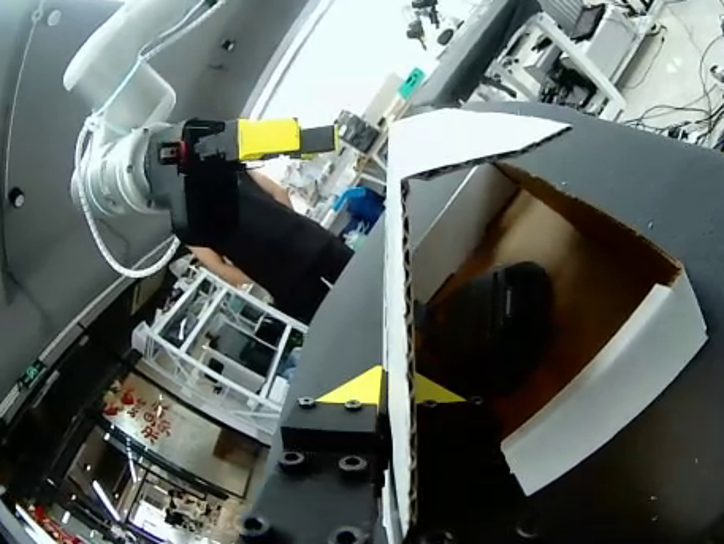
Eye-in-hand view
Work out how far the point at column 531, row 10 is from the camera's viewpoint. In metres, please. Tell me briefly.
0.89 metres or so.
Work out how far the point at column 194, row 80 is from the camera's viewpoint. In metres, please. Tell me briefly.
3.51 metres or so.
Work out how far the dark phone stand @ column 495, row 329 is from the camera's viewpoint. In metres, please. Tell me briefly.
0.16 metres or so.
Work out how far the point at column 615, row 352 is from the camera's viewpoint. In metres, please. Tell me briefly.
0.08 metres or so.
